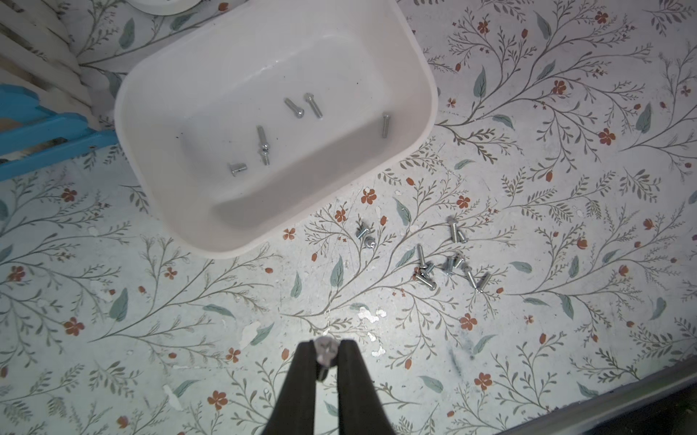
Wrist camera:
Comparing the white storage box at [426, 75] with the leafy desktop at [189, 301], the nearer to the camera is the white storage box.
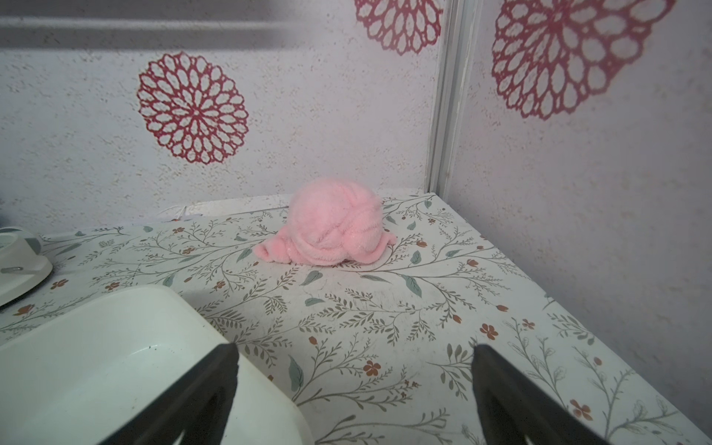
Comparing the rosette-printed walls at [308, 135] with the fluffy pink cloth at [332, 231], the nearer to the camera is the fluffy pink cloth.
